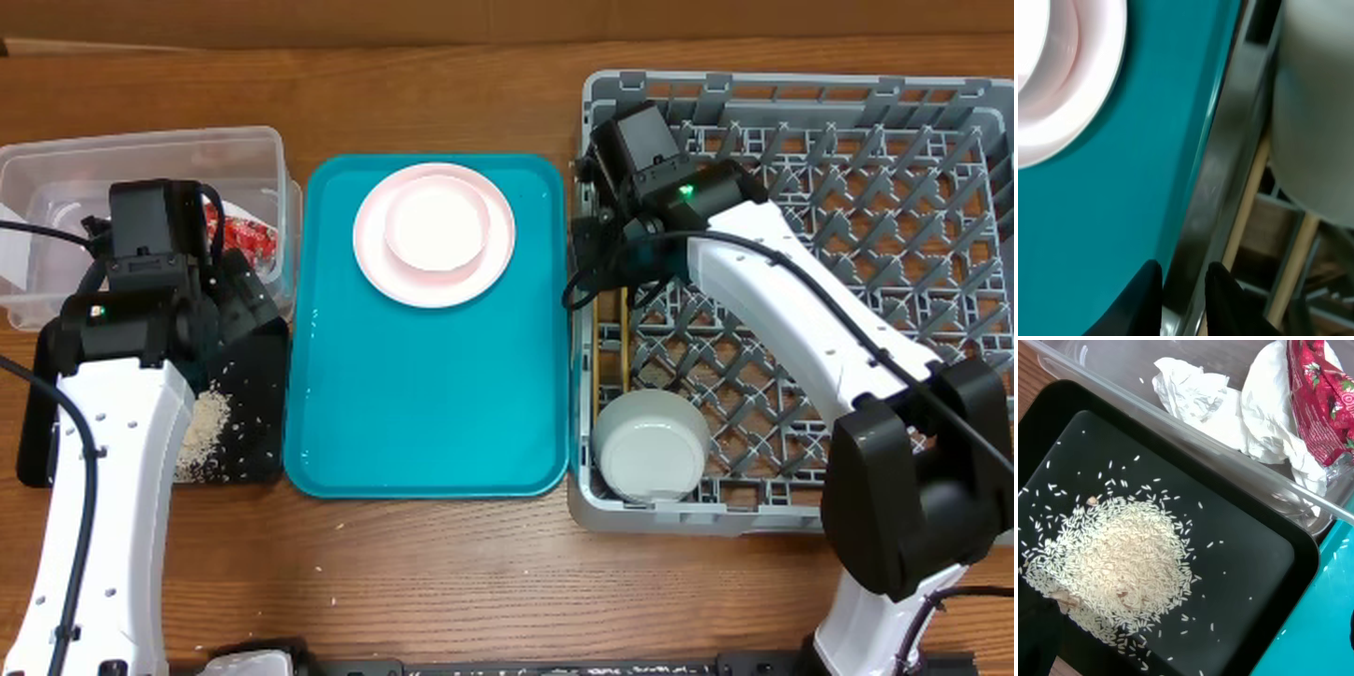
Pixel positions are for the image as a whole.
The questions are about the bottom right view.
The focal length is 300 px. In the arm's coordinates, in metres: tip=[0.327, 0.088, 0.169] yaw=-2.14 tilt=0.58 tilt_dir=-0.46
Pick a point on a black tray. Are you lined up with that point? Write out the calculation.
Black tray: pixel (1253, 545)
Spot straight below the gripper: (1221, 571)
Error right in the picture ≈ 0.029 m
Error up in the picture ≈ 0.022 m
Picture right, in the arm's axes = (cos(yaw), sin(yaw)) = (cos(-2.14), sin(-2.14)) = (-0.539, -0.842)
Picture up, in the arm's axes = (-sin(yaw), cos(yaw)) = (0.842, -0.539)
Move = error right × picture right + error up × picture up = 0.029 × (-0.539, -0.842) + 0.022 × (0.842, -0.539) = (0.003, -0.036) m
New position = tip + move = (0.327, 0.088) + (0.003, -0.036) = (0.330, 0.052) m
Length of the move = √(0.003² + (-0.036)²) = 0.036 m
Lined up (within 0.02 m)? 0.036 ≥ 0.02, so no
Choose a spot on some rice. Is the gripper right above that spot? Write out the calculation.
Rice: pixel (1114, 564)
Spot straight below the gripper: (1221, 571)
Error right in the picture ≈ -0.095 m
Error up in the picture ≈ 0.004 m
Picture right, in the arm's axes = (cos(yaw), sin(yaw)) = (cos(-2.14), sin(-2.14)) = (-0.539, -0.842)
Picture up, in the arm's axes = (-sin(yaw), cos(yaw)) = (0.842, -0.539)
Move = error right × picture right + error up × picture up = -0.095 × (-0.539, -0.842) + 0.004 × (0.842, -0.539) = (0.055, 0.078) m
New position = tip + move = (0.327, 0.088) + (0.055, 0.078) = (0.382, 0.166) m
Length of the move = √(0.055² + 0.078²) = 0.095 m
Lined up (within 0.02 m)? 0.095 ≥ 0.02, so no
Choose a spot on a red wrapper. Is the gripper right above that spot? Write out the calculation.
Red wrapper: pixel (1332, 404)
Spot straight below the gripper: (1221, 571)
Error right in the picture ≈ 0.079 m
Error up in the picture ≈ 0.119 m
Picture right, in the arm's axes = (cos(yaw), sin(yaw)) = (cos(-2.14), sin(-2.14)) = (-0.539, -0.842)
Picture up, in the arm's axes = (-sin(yaw), cos(yaw)) = (0.842, -0.539)
Move = error right × picture right + error up × picture up = 0.079 × (-0.539, -0.842) + 0.119 × (0.842, -0.539) = (0.058, -0.131) m
New position = tip + move = (0.327, 0.088) + (0.058, -0.131) = (0.385, -0.043) m
Length of the move = √(0.058² + (-0.131)²) = 0.143 m
Lined up (within 0.02 m)? 0.143 ≥ 0.02, so no
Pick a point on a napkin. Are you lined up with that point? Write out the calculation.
Napkin: pixel (1198, 401)
Spot straight below the gripper: (1221, 571)
Error right in the picture ≈ -0.015 m
Error up in the picture ≈ 0.123 m
Picture right, in the arm's axes = (cos(yaw), sin(yaw)) = (cos(-2.14), sin(-2.14)) = (-0.539, -0.842)
Picture up, in the arm's axes = (-sin(yaw), cos(yaw)) = (0.842, -0.539)
Move = error right × picture right + error up × picture up = -0.015 × (-0.539, -0.842) + 0.123 × (0.842, -0.539) = (0.112, -0.054) m
New position = tip + move = (0.327, 0.088) + (0.112, -0.054) = (0.439, 0.034) m
Length of the move = √(0.112² + (-0.054)²) = 0.124 m
Lined up (within 0.02 m)? 0.124 ≥ 0.02, so no
